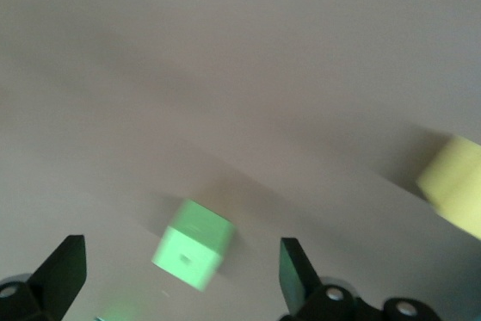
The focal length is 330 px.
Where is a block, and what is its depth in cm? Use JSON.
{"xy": [191, 250], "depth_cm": 35.8}
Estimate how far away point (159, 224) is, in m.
0.436
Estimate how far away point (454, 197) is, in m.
0.278
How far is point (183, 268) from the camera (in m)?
0.370
